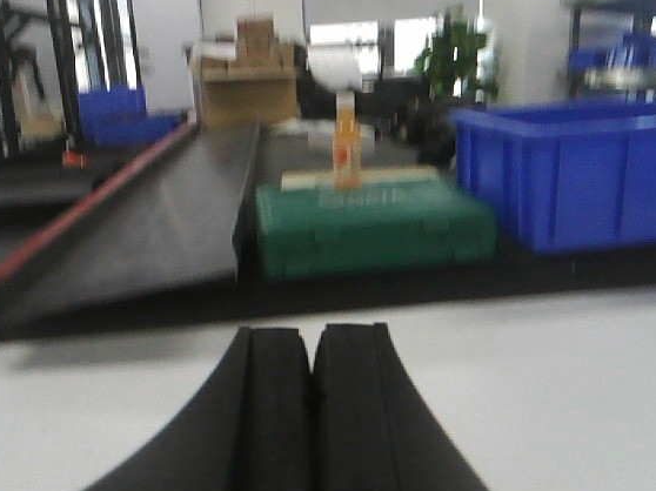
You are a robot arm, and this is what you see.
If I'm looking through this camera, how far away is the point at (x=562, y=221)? Roughly 0.843m
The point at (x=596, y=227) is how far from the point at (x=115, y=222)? Roughly 0.825m
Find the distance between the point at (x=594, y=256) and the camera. Roughly 0.865m
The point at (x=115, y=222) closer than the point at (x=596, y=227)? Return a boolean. False
